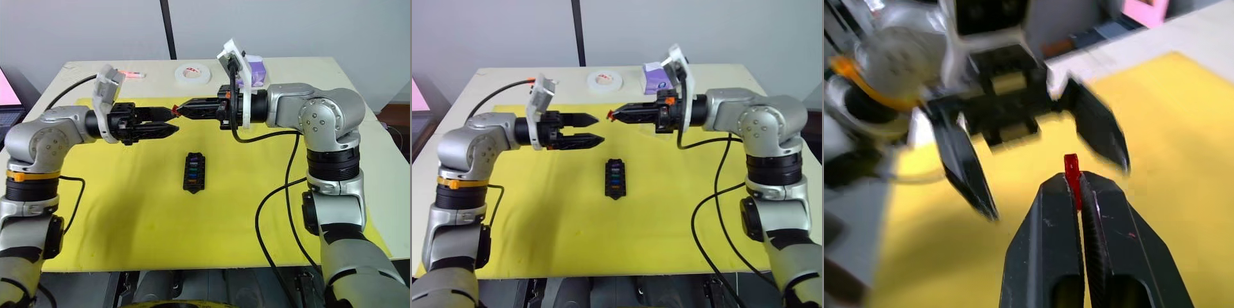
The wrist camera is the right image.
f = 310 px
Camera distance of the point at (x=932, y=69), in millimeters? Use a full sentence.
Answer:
The camera sees the point at (x=932, y=69) at a depth of 245 mm.
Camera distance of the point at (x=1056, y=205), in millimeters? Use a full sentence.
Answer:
The camera sees the point at (x=1056, y=205) at a depth of 72 mm.
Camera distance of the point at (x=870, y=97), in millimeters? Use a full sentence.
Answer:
The camera sees the point at (x=870, y=97) at a depth of 261 mm.
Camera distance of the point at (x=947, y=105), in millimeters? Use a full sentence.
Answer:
The camera sees the point at (x=947, y=105) at a depth of 171 mm.
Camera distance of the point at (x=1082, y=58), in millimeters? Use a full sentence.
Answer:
The camera sees the point at (x=1082, y=58) at a depth of 634 mm.
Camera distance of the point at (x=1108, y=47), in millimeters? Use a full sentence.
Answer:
The camera sees the point at (x=1108, y=47) at a depth of 640 mm.
